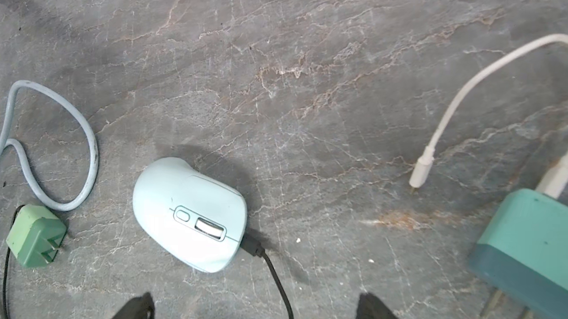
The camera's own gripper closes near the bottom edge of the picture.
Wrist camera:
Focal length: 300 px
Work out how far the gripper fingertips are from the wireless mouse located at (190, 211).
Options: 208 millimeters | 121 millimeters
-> 121 millimeters
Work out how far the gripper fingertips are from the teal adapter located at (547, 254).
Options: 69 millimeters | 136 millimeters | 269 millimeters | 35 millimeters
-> 136 millimeters
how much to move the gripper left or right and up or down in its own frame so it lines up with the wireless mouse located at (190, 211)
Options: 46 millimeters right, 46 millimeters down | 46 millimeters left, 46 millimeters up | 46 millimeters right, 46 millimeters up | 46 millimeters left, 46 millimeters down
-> 46 millimeters left, 46 millimeters down
